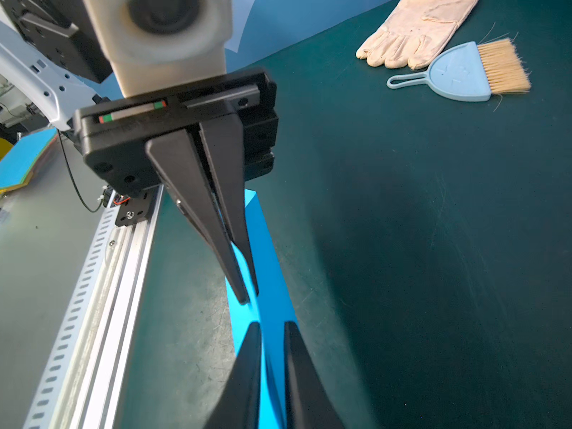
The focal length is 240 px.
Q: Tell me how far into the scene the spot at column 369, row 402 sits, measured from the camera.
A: 21.5 cm.
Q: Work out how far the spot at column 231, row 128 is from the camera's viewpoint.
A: 11.3 cm.
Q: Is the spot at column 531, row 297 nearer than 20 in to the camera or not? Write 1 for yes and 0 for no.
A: 1
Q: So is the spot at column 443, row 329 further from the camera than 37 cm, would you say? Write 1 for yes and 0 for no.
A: 0
